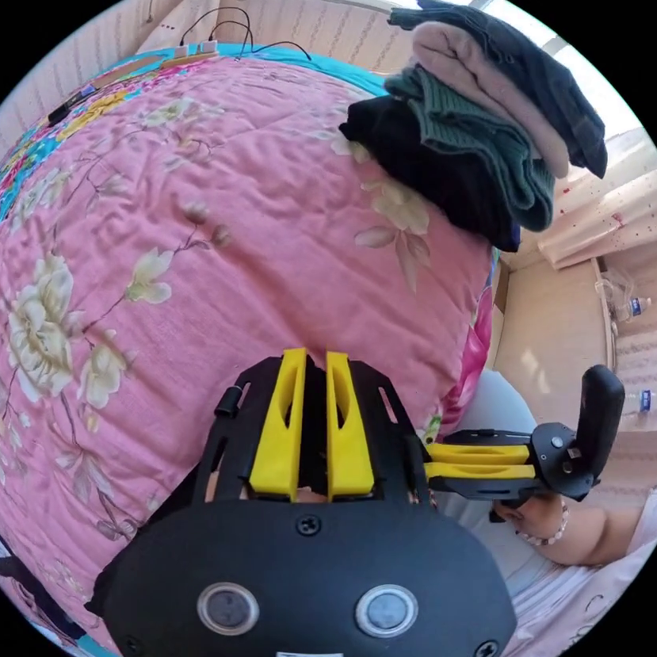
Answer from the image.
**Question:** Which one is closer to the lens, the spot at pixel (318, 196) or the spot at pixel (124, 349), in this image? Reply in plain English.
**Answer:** The closer one is the spot at pixel (124, 349).

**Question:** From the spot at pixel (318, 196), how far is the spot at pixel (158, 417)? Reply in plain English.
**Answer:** 23.6 cm or so.

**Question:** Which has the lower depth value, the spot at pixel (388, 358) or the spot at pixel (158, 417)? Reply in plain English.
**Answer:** That's the spot at pixel (158, 417).

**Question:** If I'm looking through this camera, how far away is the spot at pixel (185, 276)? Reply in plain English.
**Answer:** About 14.8 cm.

